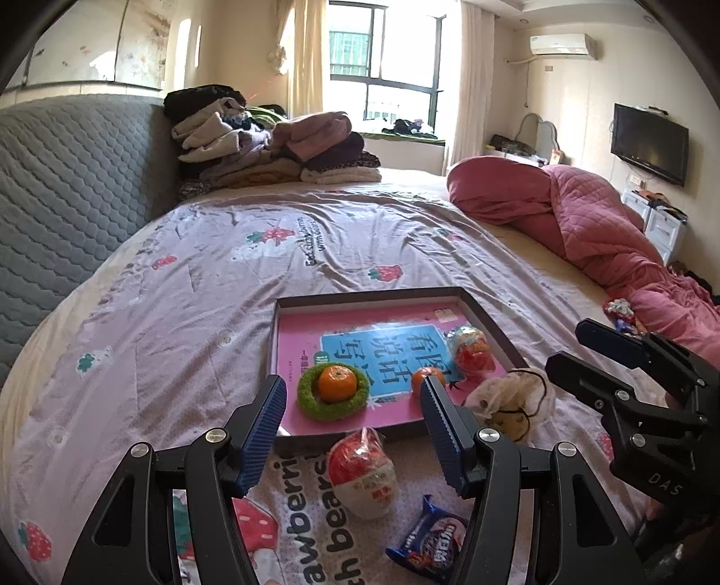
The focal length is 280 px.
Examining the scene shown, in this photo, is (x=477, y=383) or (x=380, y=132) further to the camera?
(x=380, y=132)

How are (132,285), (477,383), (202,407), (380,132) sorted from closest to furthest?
(202,407) → (477,383) → (132,285) → (380,132)

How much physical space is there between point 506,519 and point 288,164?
1.357 meters

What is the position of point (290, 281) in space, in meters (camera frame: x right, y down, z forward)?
(-0.114, -0.048, 0.476)

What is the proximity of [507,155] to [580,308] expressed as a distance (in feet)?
9.067

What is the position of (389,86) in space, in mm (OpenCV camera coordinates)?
(422, -2753, 2605)

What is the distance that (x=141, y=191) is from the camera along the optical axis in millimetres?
744

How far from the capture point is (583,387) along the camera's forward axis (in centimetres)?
9.4

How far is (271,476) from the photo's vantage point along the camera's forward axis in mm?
212

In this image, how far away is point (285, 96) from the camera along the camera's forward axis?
6.485ft

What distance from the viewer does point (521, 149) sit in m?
2.380

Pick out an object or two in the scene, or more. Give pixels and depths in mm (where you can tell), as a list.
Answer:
- blue snack packet [432,540]: 152 mm
- mandarin [338,383]: 272 mm
- green ring [311,401]
- tray [486,324]
- bedsheet [180,315]: 380 mm

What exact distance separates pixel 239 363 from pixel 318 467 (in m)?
0.164

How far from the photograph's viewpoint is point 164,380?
277 mm

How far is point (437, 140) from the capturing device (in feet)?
8.386

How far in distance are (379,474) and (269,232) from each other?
59.4 cm

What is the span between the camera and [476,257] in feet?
1.973

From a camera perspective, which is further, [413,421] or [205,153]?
[205,153]
